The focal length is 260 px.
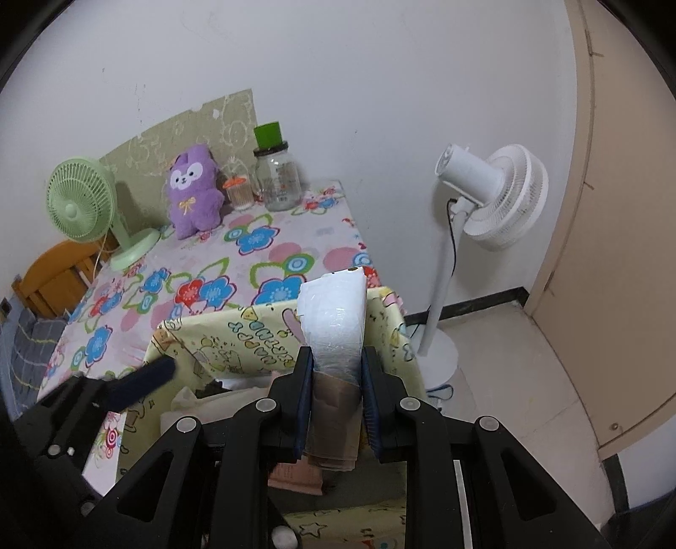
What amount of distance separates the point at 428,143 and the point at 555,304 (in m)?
0.89

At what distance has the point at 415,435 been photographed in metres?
0.06

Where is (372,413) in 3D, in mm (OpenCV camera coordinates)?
(12, 40, 78)

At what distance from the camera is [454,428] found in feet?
0.23

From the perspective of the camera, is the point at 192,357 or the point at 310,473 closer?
the point at 310,473

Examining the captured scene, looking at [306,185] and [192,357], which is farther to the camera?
[306,185]

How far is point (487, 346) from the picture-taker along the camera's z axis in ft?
3.28

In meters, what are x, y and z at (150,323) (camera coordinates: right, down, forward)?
(-0.291, 0.053, 0.331)

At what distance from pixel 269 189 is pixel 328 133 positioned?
21.9 centimetres

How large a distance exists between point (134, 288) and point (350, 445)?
0.52 m

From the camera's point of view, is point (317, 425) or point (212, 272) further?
point (212, 272)

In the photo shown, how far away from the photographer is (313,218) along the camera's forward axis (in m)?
0.48

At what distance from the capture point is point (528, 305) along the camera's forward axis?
3.388 ft

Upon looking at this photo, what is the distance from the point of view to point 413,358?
0.450 ft

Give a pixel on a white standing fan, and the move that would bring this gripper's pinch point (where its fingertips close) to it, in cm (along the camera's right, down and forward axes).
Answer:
(490, 198), offset (35.5, -24.7, 36.9)

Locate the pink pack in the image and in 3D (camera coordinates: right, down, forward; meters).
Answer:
(295, 477), at (-0.024, 0.110, 0.122)

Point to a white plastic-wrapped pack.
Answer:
(333, 312)

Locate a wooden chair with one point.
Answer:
(55, 275)

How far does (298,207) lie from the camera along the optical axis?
0.53m

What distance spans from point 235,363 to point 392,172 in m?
0.62

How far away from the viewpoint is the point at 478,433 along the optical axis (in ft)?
0.20
